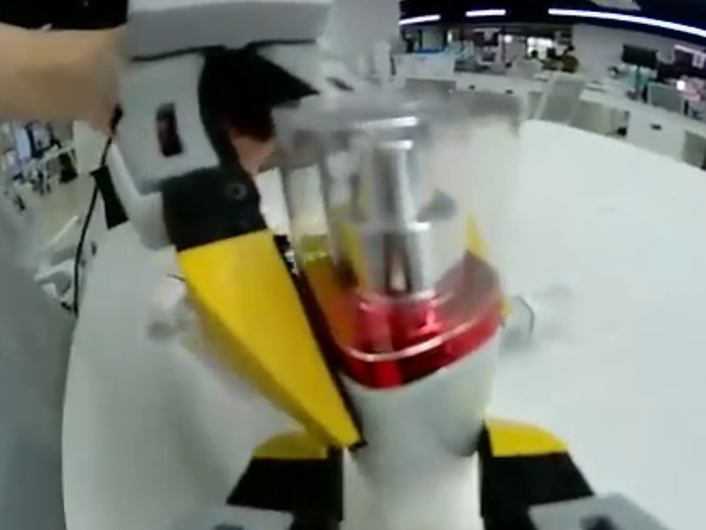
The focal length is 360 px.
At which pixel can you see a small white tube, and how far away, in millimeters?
(548, 308), 239 millimeters

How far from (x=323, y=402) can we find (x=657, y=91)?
13.542 feet

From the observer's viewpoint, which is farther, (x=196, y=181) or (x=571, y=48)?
(x=571, y=48)

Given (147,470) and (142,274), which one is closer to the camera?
(147,470)

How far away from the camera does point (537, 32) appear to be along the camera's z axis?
12.873 feet

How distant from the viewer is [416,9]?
4.501m

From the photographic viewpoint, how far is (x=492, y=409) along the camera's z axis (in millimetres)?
176

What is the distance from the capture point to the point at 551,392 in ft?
0.578

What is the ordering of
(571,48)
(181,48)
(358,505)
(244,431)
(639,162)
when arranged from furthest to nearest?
(571,48)
(639,162)
(244,431)
(358,505)
(181,48)

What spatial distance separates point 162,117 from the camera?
85 millimetres

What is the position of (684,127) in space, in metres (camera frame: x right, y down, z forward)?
(1.843, -0.820, 1.231)

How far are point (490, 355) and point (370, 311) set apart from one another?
0.030 m

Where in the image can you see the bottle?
[391, 252]

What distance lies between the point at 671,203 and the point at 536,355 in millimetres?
432

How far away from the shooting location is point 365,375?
68 millimetres

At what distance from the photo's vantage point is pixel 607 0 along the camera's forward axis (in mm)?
3019

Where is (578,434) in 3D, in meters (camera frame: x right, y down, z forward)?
(0.119, 0.094, 0.148)

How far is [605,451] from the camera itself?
0.133 m

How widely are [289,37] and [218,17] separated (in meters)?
0.032
